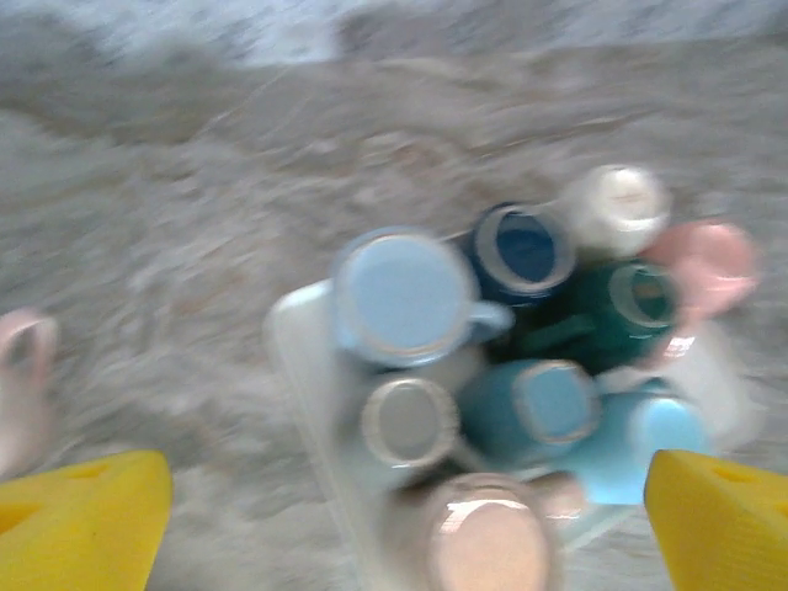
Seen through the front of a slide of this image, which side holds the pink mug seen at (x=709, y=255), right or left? right
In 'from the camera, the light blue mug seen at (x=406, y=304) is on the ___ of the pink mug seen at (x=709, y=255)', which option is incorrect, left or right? right
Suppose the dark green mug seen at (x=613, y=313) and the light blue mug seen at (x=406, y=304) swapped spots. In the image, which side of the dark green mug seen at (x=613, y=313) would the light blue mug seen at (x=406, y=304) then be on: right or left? right
